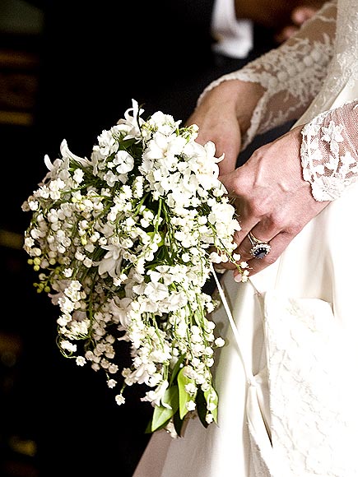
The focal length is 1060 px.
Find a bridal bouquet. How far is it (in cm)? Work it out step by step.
Pixel: (136, 261)
Edges: (133, 100), (158, 428)
Size in pixels = √((158 − 133)² + (428 − 100)²) = 329 px
Physical size ≈ 28.4 cm
Depth = focal length × physical size / size in pixels = 1060 × 28.4 / 329 = 91.5 cm
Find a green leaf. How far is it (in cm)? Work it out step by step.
Pixel: (183, 392)
Edges: (183, 368), (183, 418)
Size in pixels = 418 − 368 = 50 px
Physical size ≈ 4.7 cm
Depth = focal length × physical size / size in pixels = 1060 × 4.7 / 50 = 99.6 cm
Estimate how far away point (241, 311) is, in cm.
102.2
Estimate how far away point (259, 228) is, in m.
0.976
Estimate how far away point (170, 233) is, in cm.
89.5
